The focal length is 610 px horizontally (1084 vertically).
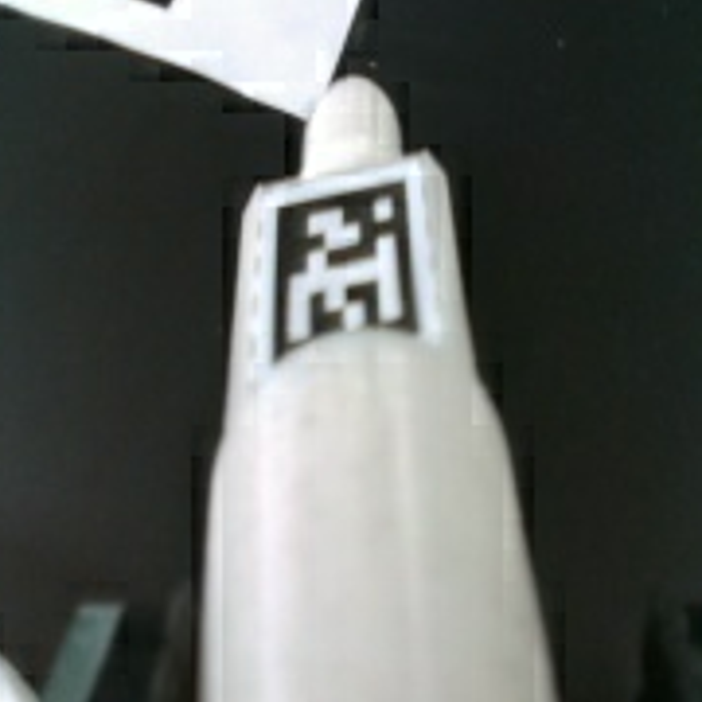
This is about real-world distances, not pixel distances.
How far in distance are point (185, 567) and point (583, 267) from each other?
3.25 inches

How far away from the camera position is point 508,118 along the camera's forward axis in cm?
13.8

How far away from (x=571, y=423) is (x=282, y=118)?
3.05 inches

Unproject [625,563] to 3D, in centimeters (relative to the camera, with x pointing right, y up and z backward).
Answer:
(4.6, -2.0, -10.1)

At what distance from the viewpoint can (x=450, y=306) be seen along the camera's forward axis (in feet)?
0.26

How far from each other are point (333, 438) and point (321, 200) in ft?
0.09

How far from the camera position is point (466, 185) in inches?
5.23

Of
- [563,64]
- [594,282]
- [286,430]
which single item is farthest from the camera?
[563,64]

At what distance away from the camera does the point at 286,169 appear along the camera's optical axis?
141mm

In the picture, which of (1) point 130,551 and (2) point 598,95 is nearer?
(1) point 130,551

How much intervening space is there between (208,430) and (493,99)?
76 millimetres

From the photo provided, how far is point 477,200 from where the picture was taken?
0.13m

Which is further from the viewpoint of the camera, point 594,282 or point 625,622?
point 594,282

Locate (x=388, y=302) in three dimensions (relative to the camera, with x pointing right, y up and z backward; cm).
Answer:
(0.5, 0.4, -8.1)

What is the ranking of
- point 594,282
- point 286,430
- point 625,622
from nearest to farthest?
point 286,430, point 625,622, point 594,282

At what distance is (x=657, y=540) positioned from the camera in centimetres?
10.1

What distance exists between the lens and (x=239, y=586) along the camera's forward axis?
0.06m

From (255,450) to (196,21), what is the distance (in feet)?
0.36

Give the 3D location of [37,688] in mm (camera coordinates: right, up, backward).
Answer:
(-53, -32, -108)

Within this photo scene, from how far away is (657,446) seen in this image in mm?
107

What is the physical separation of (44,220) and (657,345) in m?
0.13

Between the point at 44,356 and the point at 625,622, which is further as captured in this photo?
the point at 44,356

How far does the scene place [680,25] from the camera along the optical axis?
0.461 ft
